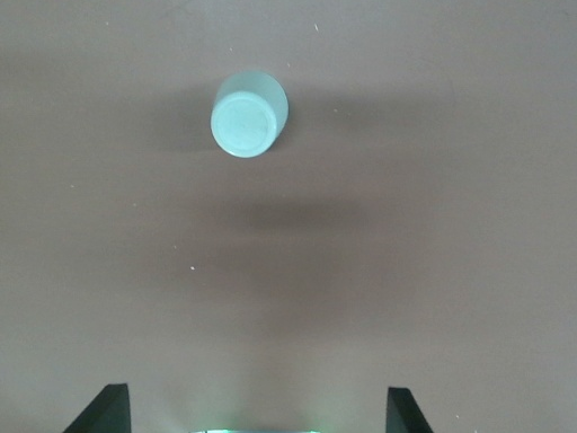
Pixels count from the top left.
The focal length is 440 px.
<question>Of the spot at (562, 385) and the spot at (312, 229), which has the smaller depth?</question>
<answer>The spot at (312, 229).</answer>
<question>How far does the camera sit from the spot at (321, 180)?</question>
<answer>18.8in.</answer>
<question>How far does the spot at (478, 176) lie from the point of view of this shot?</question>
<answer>18.7in.</answer>
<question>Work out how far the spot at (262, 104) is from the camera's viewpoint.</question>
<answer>14.5in.</answer>
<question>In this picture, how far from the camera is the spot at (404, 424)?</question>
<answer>4.7in.</answer>
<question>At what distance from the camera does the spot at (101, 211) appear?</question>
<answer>19.4in.</answer>
